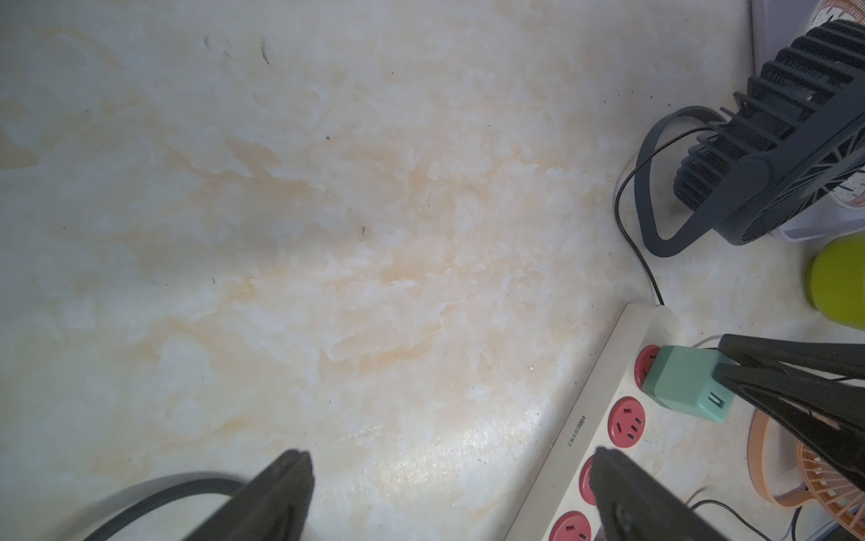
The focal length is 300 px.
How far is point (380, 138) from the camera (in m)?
0.194
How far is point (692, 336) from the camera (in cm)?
29.1
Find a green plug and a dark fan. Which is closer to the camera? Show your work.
Green plug: at (683, 388), depth: about 20.8 cm
Dark fan: at (771, 140), depth: about 18.4 cm
Depths: 18.4 < 20.8
Closer to the camera: dark fan
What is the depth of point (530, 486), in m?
0.235
